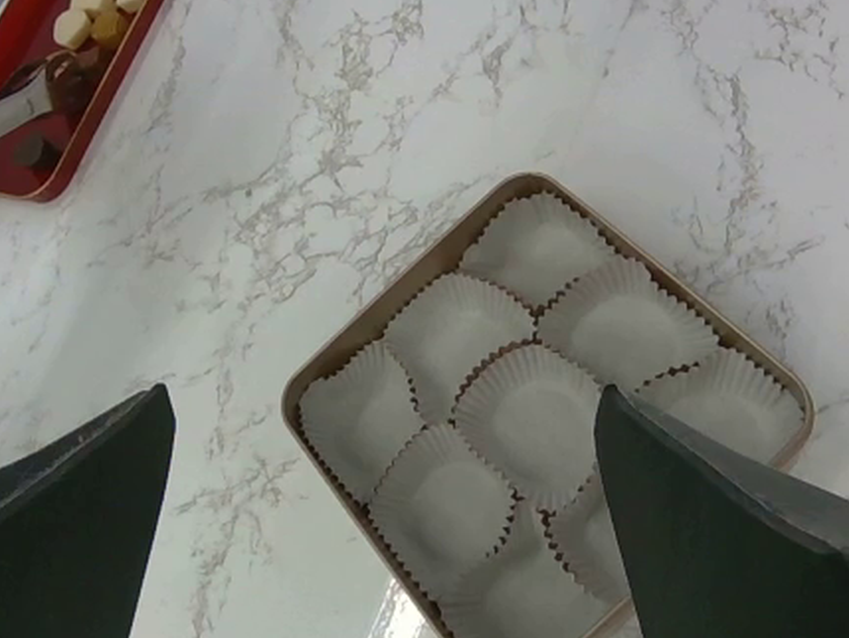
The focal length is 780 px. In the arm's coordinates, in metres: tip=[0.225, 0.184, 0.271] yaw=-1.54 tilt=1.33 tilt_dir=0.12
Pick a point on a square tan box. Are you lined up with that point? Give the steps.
Square tan box: pixel (444, 256)
Going straight down, the gripper lands at: (567, 557)
Offset right in the picture ≈ -0.046 m
Offset up in the picture ≈ 0.155 m
Picture right, in the arm's axes = (cos(yaw), sin(yaw)) = (cos(-1.54), sin(-1.54)) = (0.031, -1.000)
Picture up, in the arm's axes = (-sin(yaw), cos(yaw)) = (1.000, 0.031)
Move = offset right * picture right + offset up * picture up = -0.046 * (0.031, -1.000) + 0.155 * (1.000, 0.031) = (0.154, 0.051) m
Target = tip + move = (0.225, 0.184) + (0.154, 0.051) = (0.379, 0.235) m
Distance to move = sqrt(0.154^2 + 0.051^2) = 0.162 m
Lined up (within 0.02 m)? 0.162 >= 0.02, so no
